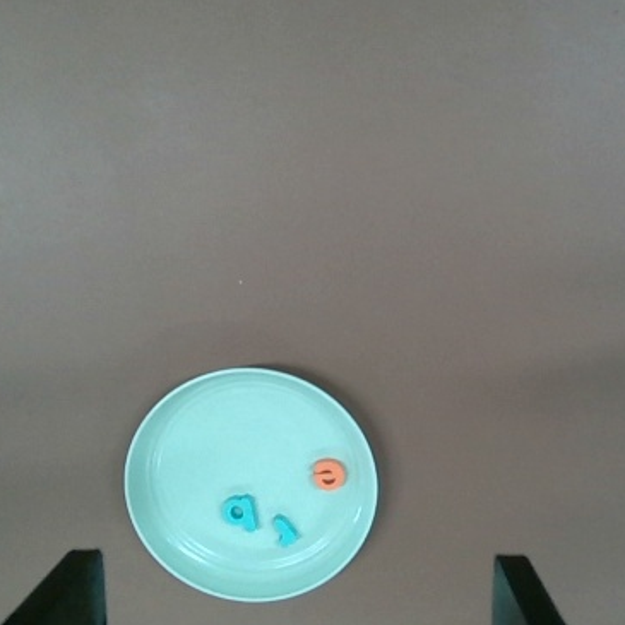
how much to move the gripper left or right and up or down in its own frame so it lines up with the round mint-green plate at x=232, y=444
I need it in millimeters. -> Go 79 millimeters to the left and 76 millimeters down.
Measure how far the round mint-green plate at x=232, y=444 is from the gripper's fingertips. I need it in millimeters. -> Around 378 millimeters, I'd say.
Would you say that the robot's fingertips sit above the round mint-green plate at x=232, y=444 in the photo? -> No.
